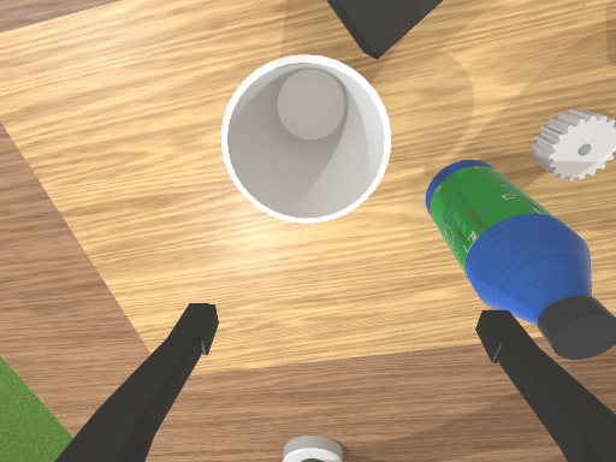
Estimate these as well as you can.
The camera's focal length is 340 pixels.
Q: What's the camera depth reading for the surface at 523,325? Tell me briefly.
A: Roughly 0.374 m from the viewpoint.
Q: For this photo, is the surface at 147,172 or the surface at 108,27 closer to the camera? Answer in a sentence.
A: The surface at 108,27 sits closer.
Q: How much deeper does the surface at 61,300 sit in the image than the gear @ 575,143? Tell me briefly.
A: About 0.130 m.
